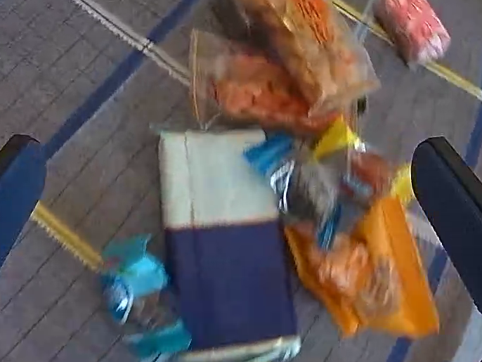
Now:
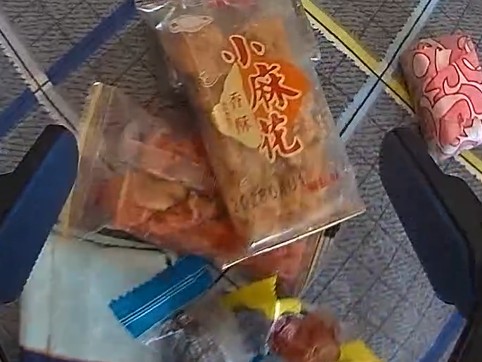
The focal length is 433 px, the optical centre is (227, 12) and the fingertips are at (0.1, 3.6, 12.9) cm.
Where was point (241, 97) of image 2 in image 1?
[296, 12]
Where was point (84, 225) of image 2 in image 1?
[204, 120]
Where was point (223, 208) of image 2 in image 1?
[293, 92]
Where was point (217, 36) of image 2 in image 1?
out of view
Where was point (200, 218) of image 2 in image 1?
[280, 99]
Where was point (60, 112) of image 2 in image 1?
[164, 60]
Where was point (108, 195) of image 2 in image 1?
[221, 93]
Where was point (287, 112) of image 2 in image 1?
[322, 21]
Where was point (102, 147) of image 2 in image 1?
[210, 66]
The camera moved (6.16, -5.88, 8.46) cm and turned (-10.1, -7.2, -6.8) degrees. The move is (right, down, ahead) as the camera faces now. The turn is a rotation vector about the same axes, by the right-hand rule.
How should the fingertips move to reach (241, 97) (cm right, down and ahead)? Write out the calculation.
In image 1: (296, 12)
Lens distortion: small
Corrected for the turn = (296, 12) rotated by (10.1, 7.2, 6.8) degrees = (359, -54)
Disparity in y = -54 - 97 = -151 px
Pixels from centre = -54 - 12 = -66 px
Depth = (focal length * move down - pixels from centre * move ahead) / disparity = (433 * (-5.88) - (-66) * 8.46) / (-151) = (-2546.04 - (-558.36)) / (-151) = -1987.68 / (-151) = 13.2 cm
Right of the camera = (x - centre x) * depth / focal length = (241 - 227) * 13.2 / 433 = 0.4 cm
Down from the camera = (y - centre y) * depth / focal length = (97 - 12) * 13.2 / 433 = 2.6 cm
Offset = (right, down, depth) - fingertips = (0.4, 2.6, 13.2) - (0.1, 3.6, 12.9) = (0.3, -1.0, 0.3) cm
Between the fingers? maybe
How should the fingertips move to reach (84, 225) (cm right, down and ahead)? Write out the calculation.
In image 1: (204, 120)
Lens distortion: too large to triangulate
Depth ~ 13.5 cm
Right of the camera ~ -5.1 cm
Down from the camera ~ 7.6 cm
Offset = (right, down, depth) - fingertips = (-5.1, 7.6, 13.5) - (0.1, 3.6, 12.9) = (-5.2, 4.0, 0.6) cm
Between the fingers? no
